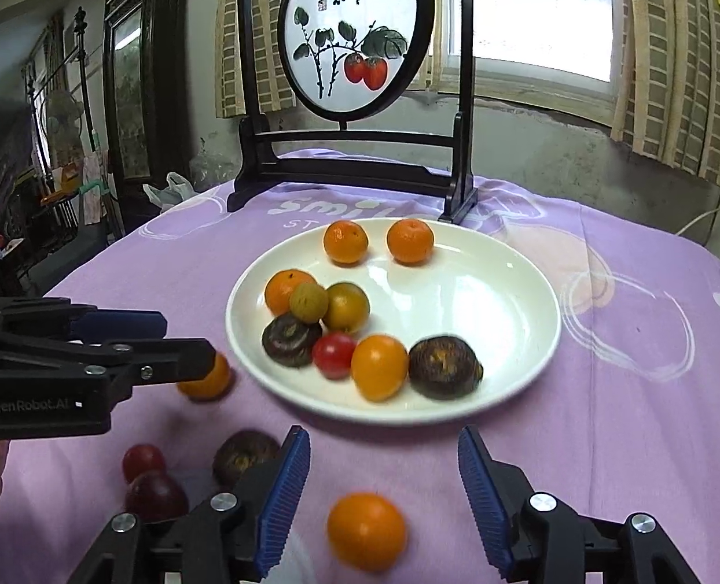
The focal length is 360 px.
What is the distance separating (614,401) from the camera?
0.195 m

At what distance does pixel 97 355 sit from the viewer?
0.318 ft

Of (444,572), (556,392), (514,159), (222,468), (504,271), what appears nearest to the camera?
(444,572)

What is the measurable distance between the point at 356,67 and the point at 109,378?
45.2 centimetres

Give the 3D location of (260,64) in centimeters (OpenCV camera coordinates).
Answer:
(-35.4, -80.4, 102.6)

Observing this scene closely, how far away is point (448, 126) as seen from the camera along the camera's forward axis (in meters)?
0.981

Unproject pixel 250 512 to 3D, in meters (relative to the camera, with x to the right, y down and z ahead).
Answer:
(-0.027, 0.050, 0.069)

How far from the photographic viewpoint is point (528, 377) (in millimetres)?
183

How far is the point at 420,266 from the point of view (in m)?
0.347

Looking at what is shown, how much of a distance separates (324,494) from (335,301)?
0.129 m

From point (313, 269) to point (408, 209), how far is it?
0.182m

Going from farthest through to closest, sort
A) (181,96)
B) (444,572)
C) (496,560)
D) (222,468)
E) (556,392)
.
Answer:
(181,96), (556,392), (222,468), (444,572), (496,560)

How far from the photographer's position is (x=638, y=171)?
737 mm

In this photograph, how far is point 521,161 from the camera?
0.928m

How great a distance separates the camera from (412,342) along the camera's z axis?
26.1 cm

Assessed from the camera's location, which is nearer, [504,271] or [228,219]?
[504,271]

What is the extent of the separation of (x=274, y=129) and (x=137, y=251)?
102.2 centimetres

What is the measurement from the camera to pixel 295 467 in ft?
0.311

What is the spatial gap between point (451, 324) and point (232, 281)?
0.221m

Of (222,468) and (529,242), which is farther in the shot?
(529,242)

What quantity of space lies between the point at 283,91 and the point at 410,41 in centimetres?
90.9

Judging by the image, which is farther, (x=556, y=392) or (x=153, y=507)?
(x=556, y=392)

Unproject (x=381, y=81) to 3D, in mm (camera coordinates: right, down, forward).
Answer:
(21, -260, 383)
